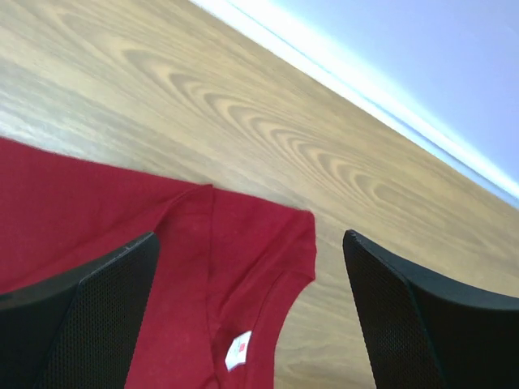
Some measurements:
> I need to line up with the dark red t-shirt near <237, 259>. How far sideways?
13 mm left
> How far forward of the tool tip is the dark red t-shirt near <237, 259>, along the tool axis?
43 mm
